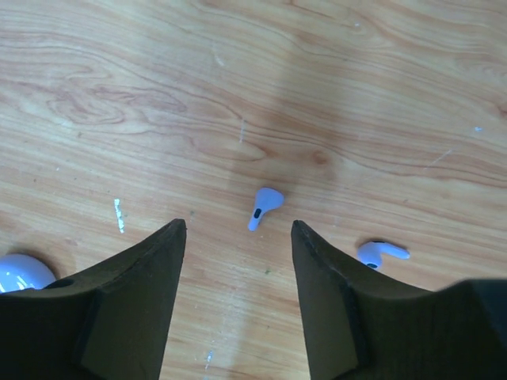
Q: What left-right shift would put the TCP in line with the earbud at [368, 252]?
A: right by 3.1 in
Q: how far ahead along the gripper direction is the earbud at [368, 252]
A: 0.4 in
